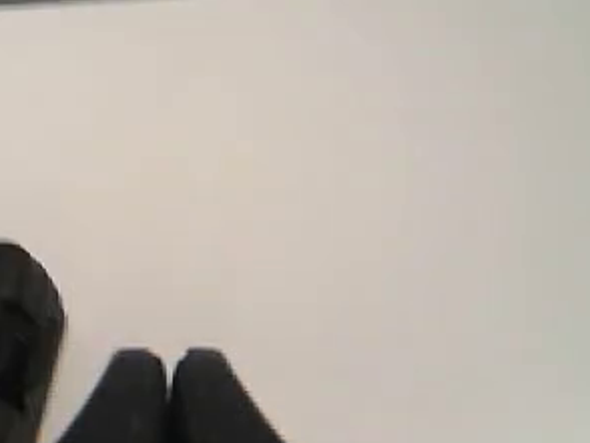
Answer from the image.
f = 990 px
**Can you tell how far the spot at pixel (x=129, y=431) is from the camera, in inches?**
Maybe 3.7in.

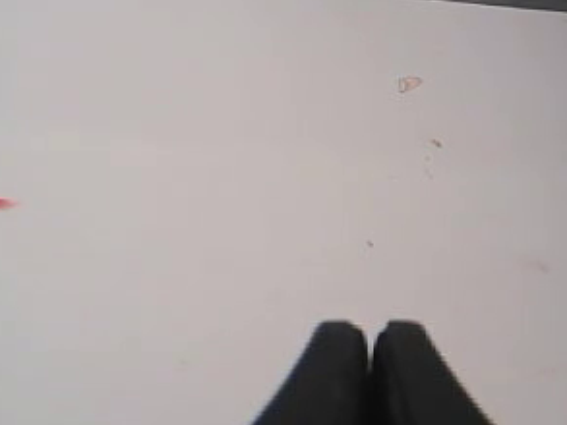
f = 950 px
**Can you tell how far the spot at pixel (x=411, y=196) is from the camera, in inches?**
Maybe 18.7in.

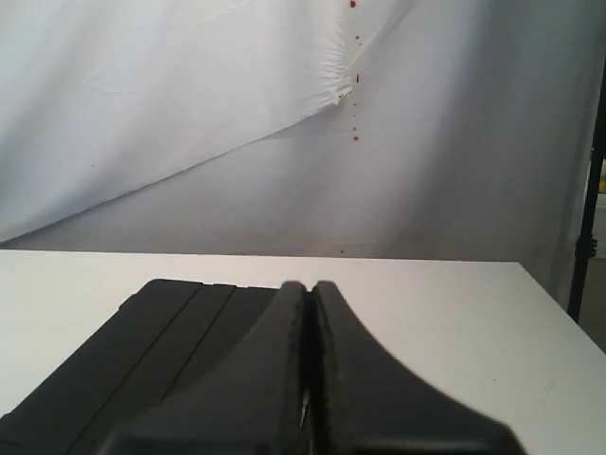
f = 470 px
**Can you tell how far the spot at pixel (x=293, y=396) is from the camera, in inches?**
Maybe 2.6in.

